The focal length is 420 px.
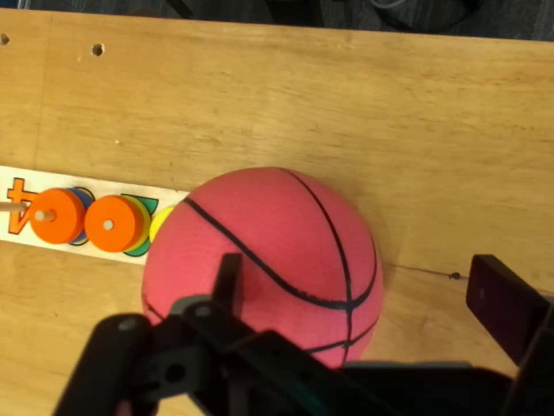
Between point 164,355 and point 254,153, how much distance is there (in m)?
0.187

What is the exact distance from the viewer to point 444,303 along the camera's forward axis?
10.20 inches

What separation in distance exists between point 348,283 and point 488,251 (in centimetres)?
12.2

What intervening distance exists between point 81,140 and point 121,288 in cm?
11.1

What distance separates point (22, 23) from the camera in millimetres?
315

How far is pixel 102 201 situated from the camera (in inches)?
10.57

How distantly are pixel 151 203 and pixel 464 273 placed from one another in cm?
20.4

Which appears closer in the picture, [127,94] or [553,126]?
[553,126]

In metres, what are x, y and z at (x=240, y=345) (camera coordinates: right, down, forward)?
(-0.008, 0.030, 0.094)

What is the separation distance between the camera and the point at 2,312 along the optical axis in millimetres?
322

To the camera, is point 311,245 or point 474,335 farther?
point 474,335

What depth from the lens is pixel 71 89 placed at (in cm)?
30.8

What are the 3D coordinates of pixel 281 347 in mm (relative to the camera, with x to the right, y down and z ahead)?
(1, 31, 93)

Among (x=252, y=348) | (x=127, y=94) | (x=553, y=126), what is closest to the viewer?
(x=252, y=348)

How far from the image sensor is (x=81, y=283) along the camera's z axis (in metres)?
0.309

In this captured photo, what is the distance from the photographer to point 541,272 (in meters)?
0.248

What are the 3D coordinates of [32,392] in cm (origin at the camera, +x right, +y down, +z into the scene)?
(-18.4, 13.9, 31.8)

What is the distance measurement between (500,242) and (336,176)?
10.5 centimetres

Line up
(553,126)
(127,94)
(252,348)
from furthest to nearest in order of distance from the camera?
(127,94) > (553,126) > (252,348)

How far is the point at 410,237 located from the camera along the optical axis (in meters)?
0.262

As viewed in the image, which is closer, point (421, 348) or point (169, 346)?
point (169, 346)

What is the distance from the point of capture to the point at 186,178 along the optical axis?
291mm

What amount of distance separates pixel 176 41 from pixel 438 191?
20.0cm
